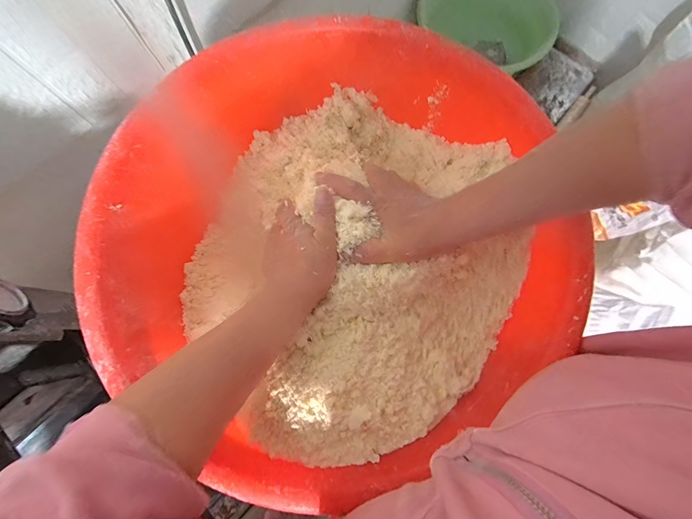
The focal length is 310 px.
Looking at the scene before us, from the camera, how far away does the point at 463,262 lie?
326mm

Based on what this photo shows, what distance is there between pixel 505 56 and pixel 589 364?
129.9 cm

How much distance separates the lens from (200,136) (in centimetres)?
38.4

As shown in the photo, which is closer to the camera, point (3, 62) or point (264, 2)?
point (3, 62)

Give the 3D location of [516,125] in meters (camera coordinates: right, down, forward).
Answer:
(0.180, -0.142, 0.324)

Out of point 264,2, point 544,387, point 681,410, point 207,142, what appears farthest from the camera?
point 264,2

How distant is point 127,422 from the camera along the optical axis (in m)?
0.17

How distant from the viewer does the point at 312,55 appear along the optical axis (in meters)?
0.37

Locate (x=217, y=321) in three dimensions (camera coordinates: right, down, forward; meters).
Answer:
(-0.138, 0.066, 0.329)

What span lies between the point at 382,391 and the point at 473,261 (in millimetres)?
170

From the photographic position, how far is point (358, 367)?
0.956 ft

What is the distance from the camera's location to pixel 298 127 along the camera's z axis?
42.4cm

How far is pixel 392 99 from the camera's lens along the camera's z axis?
0.41 m

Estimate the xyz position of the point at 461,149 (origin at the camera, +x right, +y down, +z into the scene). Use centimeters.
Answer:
(14.7, -14.0, 38.9)

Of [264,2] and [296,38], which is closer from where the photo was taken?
[296,38]

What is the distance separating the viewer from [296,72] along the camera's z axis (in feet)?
1.27

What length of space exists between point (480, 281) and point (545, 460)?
7.83 inches

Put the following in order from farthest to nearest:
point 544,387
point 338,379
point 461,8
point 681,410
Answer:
point 461,8 > point 338,379 > point 544,387 > point 681,410

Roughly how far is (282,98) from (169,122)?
14.6 cm

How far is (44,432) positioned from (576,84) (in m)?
1.84

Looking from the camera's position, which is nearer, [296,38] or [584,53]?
[296,38]

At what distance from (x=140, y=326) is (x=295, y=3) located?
0.74 metres

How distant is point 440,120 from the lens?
40.0 centimetres
